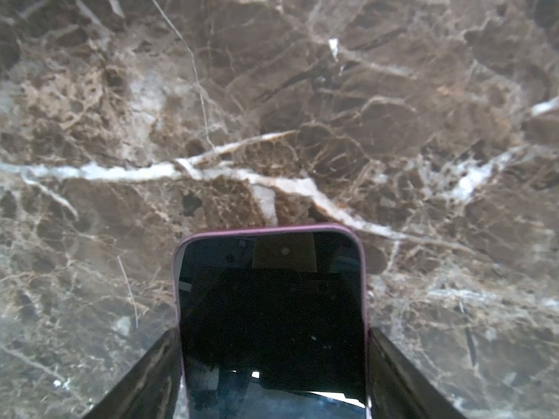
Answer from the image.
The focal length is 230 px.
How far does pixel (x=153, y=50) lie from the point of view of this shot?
8.8 cm.
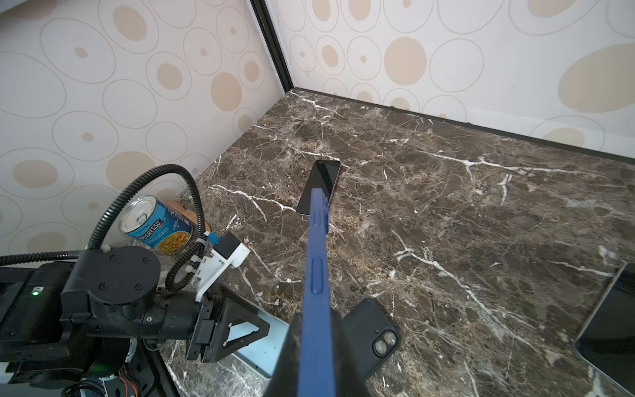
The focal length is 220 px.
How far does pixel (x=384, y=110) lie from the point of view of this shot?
59.8 cm.
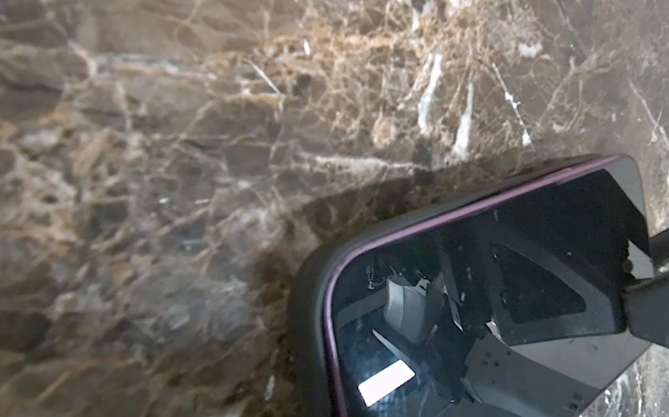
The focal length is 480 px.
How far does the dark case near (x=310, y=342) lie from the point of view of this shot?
9.9 cm.
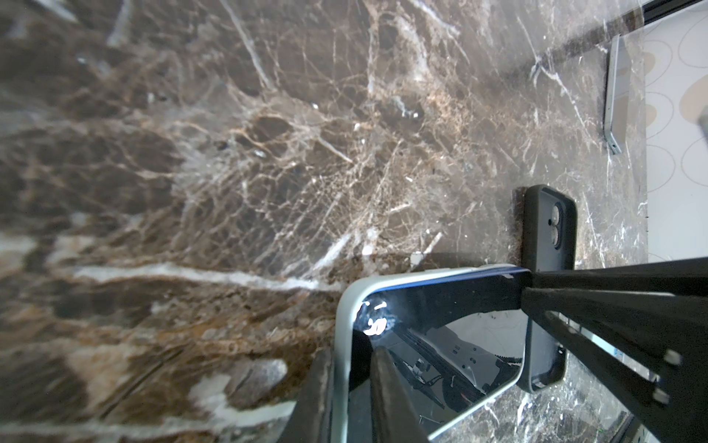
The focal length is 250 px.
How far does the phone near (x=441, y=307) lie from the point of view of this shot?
12.0 cm.
